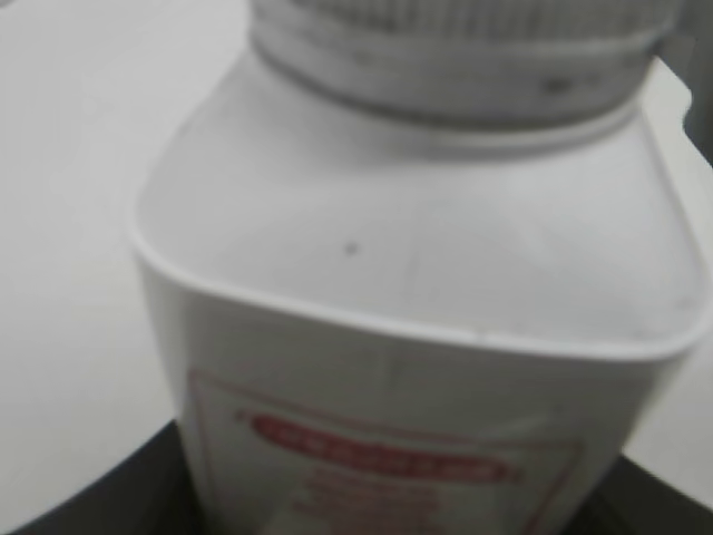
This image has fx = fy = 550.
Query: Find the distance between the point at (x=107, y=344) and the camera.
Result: Maybe 8.1in.
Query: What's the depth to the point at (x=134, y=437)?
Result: Roughly 6.9in from the viewpoint.
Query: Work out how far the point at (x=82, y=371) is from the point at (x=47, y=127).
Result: My estimate is 8.3in.
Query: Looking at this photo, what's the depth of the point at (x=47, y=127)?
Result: Roughly 13.5in.
